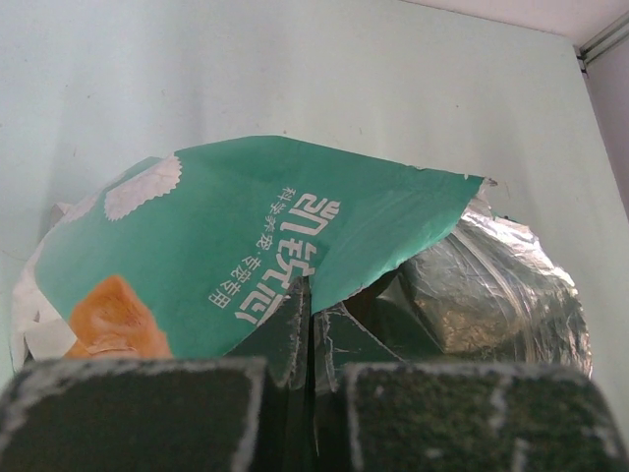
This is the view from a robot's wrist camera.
the spot at pixel (216, 176) or the spot at pixel (200, 79) nearer camera: the spot at pixel (216, 176)
lens-to-spot at pixel (599, 100) distance: 0.791m
the spot at pixel (370, 82) depth estimate: 0.592m
